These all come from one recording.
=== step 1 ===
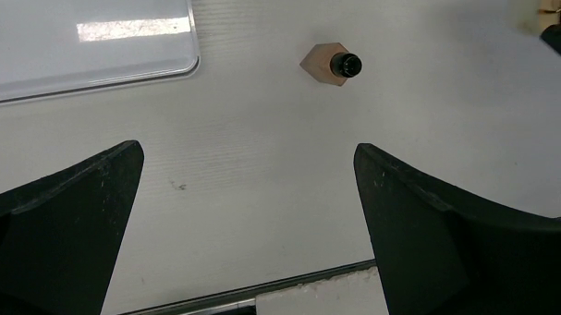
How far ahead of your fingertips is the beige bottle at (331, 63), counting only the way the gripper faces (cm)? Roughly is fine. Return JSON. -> {"estimate_cm": 16}
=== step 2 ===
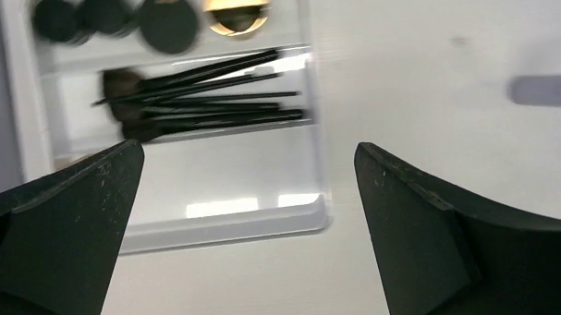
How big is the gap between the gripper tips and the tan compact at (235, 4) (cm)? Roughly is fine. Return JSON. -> {"estimate_cm": 21}
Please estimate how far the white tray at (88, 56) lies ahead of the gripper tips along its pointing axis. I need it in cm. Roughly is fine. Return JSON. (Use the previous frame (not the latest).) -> {"estimate_cm": 18}
